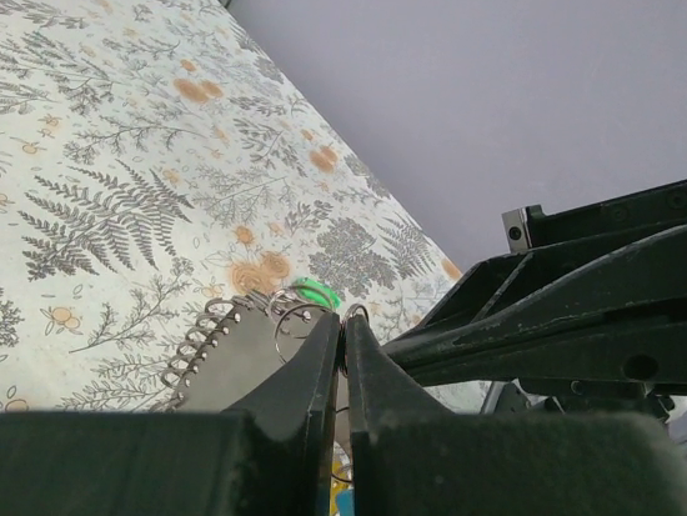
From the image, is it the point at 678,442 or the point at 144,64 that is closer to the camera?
the point at 144,64

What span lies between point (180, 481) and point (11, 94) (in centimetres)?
43.3

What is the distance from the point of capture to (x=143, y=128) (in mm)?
443

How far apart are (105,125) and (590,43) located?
580 millimetres

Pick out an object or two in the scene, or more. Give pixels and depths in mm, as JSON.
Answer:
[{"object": "green key", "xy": [315, 292], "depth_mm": 442}]

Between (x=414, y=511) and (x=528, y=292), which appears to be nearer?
(x=414, y=511)

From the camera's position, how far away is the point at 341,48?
2.507 feet

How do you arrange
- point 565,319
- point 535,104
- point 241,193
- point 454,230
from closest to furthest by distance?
point 565,319 < point 241,193 < point 535,104 < point 454,230

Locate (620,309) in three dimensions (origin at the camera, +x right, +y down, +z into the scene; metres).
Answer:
(0.081, 0.015, 0.139)

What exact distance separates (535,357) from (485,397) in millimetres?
413

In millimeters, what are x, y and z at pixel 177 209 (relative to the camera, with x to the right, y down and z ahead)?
(-137, -40, 405)

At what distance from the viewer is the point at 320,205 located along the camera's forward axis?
1.847 feet

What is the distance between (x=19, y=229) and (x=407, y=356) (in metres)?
0.27

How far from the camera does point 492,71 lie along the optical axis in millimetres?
676

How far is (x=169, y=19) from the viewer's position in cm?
62.0

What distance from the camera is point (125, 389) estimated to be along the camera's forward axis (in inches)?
10.94

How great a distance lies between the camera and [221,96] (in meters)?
0.58

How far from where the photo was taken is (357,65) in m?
0.76
